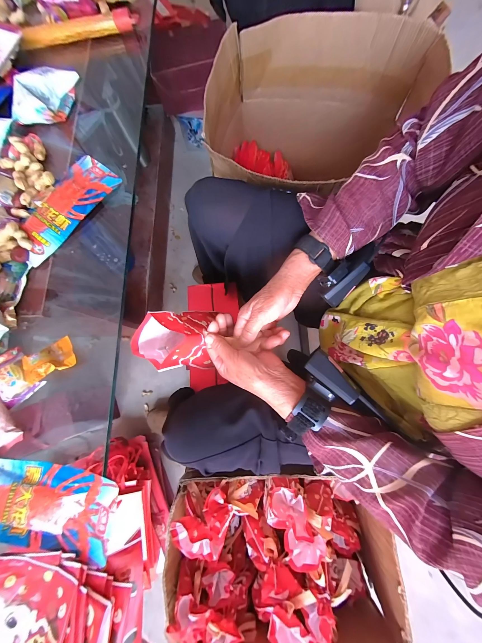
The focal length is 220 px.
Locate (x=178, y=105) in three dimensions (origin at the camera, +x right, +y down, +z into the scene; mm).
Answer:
(-208, -715, 728)

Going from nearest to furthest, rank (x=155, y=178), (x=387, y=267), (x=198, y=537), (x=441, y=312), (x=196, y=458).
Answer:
(x=441, y=312) < (x=196, y=458) < (x=387, y=267) < (x=198, y=537) < (x=155, y=178)

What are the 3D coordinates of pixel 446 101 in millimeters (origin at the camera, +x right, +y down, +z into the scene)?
(195, -209, 208)

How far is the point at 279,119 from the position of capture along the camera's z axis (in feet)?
2.118

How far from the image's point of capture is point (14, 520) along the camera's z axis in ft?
0.868

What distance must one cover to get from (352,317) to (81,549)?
46.2 cm

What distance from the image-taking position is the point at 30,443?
1.845ft

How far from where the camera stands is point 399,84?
1.697 ft

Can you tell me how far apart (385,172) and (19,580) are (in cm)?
64.7

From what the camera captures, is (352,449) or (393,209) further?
(393,209)

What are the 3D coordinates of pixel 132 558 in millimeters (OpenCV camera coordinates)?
(-139, 304, 282)

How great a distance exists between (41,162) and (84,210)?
0.444 ft

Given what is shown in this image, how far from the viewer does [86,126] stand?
0.431 meters

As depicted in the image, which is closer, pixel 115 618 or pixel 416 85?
pixel 115 618

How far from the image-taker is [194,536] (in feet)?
1.255

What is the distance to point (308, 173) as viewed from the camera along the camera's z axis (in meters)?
0.752

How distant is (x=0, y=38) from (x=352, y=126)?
0.765m

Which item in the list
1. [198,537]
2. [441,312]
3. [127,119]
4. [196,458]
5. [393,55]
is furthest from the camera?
[127,119]

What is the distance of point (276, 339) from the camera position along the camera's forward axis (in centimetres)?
32.0

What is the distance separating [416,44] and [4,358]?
97.1 cm

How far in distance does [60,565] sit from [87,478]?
94 millimetres

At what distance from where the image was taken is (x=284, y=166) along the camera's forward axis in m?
0.721
